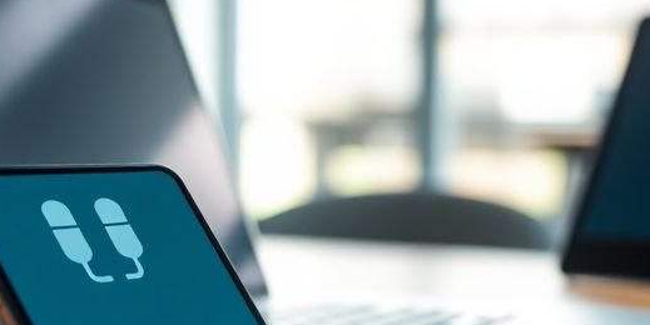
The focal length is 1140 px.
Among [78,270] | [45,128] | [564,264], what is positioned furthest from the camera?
[564,264]

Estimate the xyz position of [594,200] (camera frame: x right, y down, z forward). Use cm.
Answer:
(26, 4, 108)

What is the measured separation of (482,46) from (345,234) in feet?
9.59

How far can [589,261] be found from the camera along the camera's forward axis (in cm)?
106

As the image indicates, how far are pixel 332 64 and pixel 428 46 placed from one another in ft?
1.43

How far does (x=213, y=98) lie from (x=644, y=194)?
4008mm

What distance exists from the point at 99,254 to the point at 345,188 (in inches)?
171

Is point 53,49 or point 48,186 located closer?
point 48,186

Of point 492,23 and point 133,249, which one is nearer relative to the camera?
point 133,249

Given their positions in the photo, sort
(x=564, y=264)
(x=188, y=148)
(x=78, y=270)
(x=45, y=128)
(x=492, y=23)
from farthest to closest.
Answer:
(x=492, y=23), (x=564, y=264), (x=188, y=148), (x=45, y=128), (x=78, y=270)

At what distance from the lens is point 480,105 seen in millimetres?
4576

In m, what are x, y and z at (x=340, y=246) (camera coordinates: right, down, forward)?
(0.02, 0.11, 1.43)

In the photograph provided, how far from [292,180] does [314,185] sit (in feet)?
0.41

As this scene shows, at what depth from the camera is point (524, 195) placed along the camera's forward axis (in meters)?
4.50

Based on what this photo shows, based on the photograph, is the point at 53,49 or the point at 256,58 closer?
the point at 53,49

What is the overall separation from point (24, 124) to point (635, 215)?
0.62 m

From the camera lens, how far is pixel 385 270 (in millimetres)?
1163

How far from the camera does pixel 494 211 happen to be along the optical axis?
5.43 feet

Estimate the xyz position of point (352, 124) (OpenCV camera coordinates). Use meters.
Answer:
(0.12, -0.16, 4.80)

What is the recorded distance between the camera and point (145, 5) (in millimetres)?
819

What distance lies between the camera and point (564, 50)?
434cm

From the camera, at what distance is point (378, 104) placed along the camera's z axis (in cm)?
475

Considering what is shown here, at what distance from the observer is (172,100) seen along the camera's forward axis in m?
0.81
